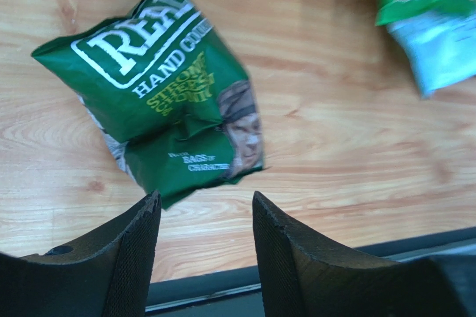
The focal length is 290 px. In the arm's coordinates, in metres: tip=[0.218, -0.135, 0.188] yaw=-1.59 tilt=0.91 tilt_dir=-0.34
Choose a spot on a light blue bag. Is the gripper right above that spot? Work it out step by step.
Light blue bag: at (444, 46)
Going straight down, the gripper lands at: (168, 182)
Offset right in the image: about 0.369 m
Offset up in the image: about 0.164 m
Image right, in the arm's axes = (cos(yaw), sin(yaw)) = (cos(-1.59), sin(-1.59)) = (-0.019, -1.000)
Image up, in the arm's axes = (-sin(yaw), cos(yaw)) = (1.000, -0.019)
Move = offset right * image right + offset up * image up = 0.369 * (-0.019, -1.000) + 0.164 * (1.000, -0.019) = (0.157, -0.372) m
New position = tip + move = (0.218, -0.135) + (0.157, -0.372) = (0.375, -0.507) m
Distance to move = sqrt(0.157^2 + (-0.372)^2) = 0.404 m
Lined up (within 0.02 m)? 0.404 >= 0.02, so no
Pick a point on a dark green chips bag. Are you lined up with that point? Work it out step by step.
Dark green chips bag: at (173, 112)
Going straight down, the gripper lands at: (168, 182)
Offset right in the image: about 0.013 m
Offset up in the image: about 0.058 m
Image right, in the arm's axes = (cos(yaw), sin(yaw)) = (cos(-1.59), sin(-1.59)) = (-0.019, -1.000)
Image up, in the arm's axes = (-sin(yaw), cos(yaw)) = (1.000, -0.019)
Move = offset right * image right + offset up * image up = 0.013 * (-0.019, -1.000) + 0.058 * (1.000, -0.019) = (0.058, -0.014) m
New position = tip + move = (0.218, -0.135) + (0.058, -0.014) = (0.276, -0.149) m
Distance to move = sqrt(0.058^2 + (-0.014)^2) = 0.060 m
Lined up (within 0.02 m)? 0.060 >= 0.02, so no
